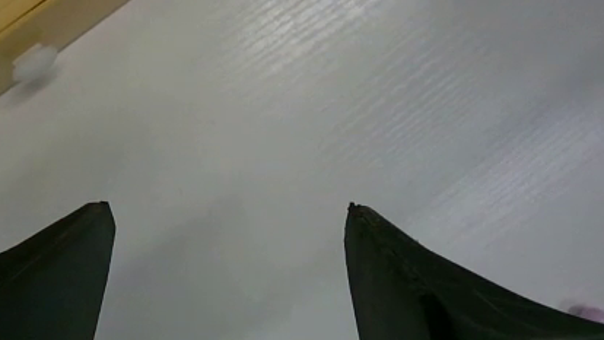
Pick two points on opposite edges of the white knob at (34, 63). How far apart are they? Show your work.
Real span ≈ 2.1 cm
Edges: (16, 82), (51, 47)
Span in pixels = √((51 − 16)² + (82 − 47)²) = 49 px
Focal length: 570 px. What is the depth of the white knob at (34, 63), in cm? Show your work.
Distance = focal length × real span ÷ span in pixels = 570 × 2.1 ÷ 49 = 24.4 cm
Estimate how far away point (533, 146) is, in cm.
29.8
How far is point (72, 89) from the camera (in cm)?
28.1
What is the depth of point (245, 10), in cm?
28.2
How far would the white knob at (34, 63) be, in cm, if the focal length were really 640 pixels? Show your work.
Distance = focal length × real span ÷ span in pixels = 640 × 2.1 ÷ 49 = 27.4 cm
